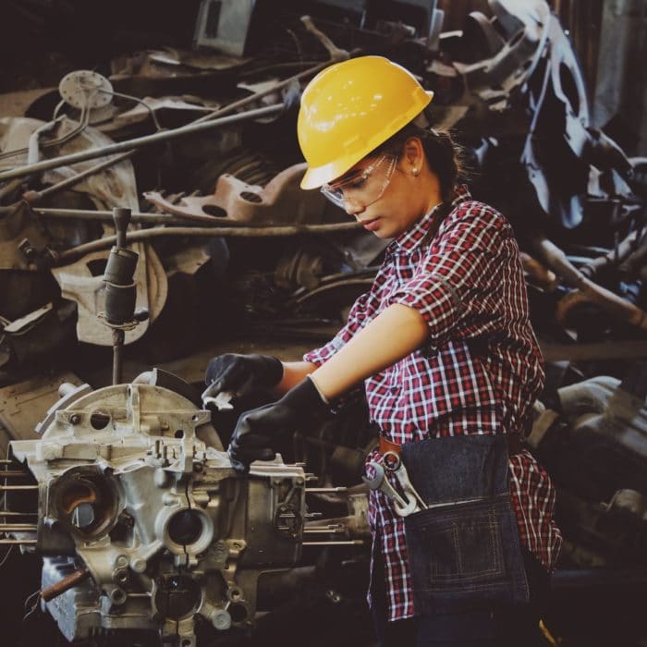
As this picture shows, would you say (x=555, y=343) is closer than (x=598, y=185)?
Yes

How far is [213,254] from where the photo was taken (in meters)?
3.49

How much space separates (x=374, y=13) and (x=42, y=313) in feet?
7.80

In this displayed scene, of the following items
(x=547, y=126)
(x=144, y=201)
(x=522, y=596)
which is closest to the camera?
(x=522, y=596)

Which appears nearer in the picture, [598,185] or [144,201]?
[144,201]

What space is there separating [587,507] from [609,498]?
0.16m

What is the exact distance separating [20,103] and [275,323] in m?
1.51

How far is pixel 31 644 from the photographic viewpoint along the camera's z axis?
9.11 ft

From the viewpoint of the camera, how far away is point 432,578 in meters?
1.68

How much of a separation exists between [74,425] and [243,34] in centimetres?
261

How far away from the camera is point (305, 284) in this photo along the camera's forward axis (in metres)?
3.55

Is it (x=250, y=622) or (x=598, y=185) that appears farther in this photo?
(x=598, y=185)

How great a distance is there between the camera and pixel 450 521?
5.48 ft

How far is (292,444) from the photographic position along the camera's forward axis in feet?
11.7

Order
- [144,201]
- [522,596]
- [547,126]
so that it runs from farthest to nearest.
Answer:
[547,126] → [144,201] → [522,596]

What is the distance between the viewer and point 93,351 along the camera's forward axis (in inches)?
134

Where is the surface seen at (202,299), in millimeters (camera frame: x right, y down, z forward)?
(-487, -95, 3465)

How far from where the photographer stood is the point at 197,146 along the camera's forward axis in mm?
3795

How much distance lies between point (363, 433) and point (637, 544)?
1259 mm

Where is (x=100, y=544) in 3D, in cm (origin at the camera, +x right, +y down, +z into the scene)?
(-48, 48, 185)

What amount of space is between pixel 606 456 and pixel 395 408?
7.54 feet

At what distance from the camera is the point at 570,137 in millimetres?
4402

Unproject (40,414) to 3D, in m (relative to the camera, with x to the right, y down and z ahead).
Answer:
(-1.04, 0.33, 3.15)
